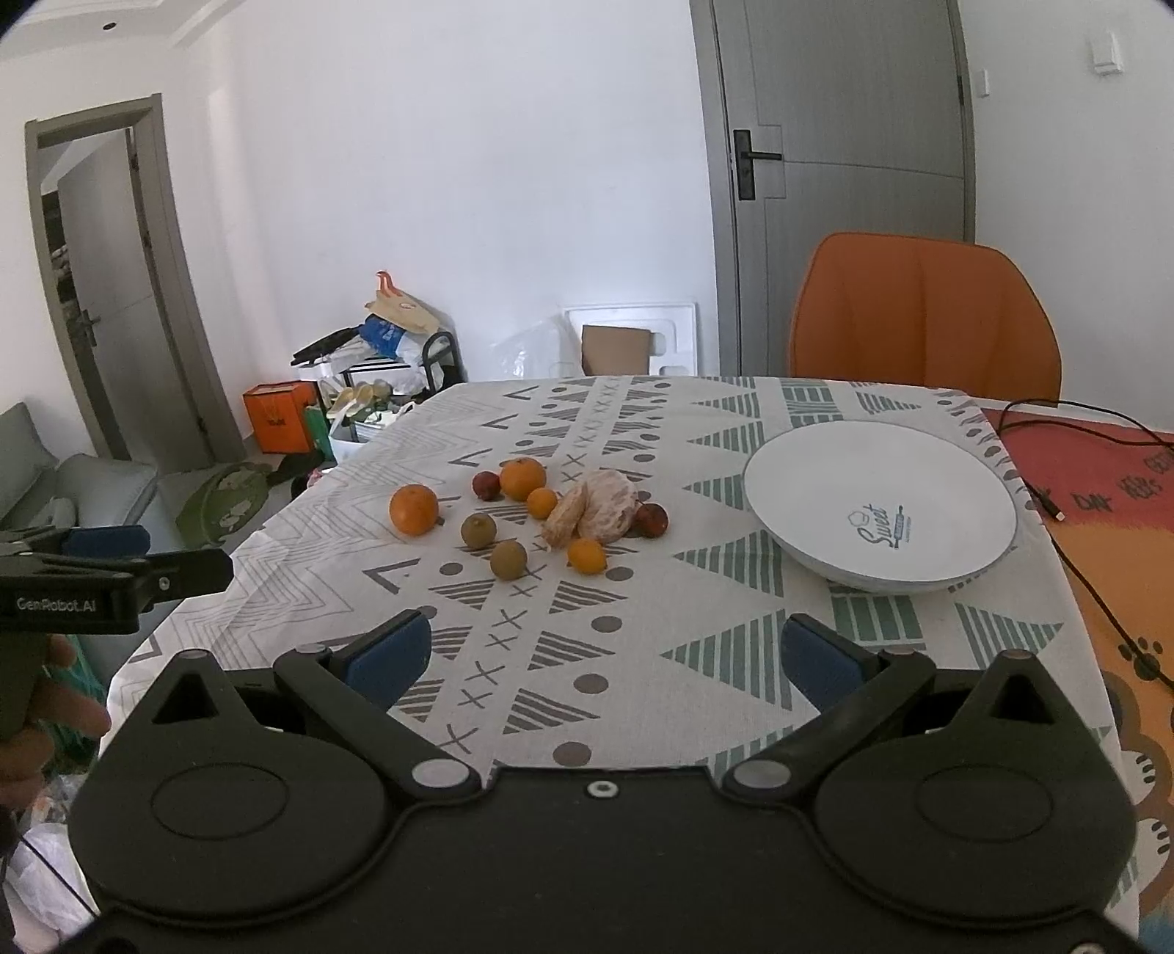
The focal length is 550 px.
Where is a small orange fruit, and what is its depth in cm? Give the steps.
Pixel: (413, 511)
Edges: (413, 484), (413, 536)
Span in the image = 536 - 484 = 52 px
Actual span ≈ 4.2 cm
Depth = focal length * actual span / span in the image = 550 * 4.2 / 52 = 44.4 cm
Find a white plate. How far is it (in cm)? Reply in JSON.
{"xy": [882, 508], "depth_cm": 38.9}
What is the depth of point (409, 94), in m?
1.580
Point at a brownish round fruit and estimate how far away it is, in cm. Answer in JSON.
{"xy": [507, 561], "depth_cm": 37.6}
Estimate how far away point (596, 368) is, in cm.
193.4
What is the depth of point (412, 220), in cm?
186.1
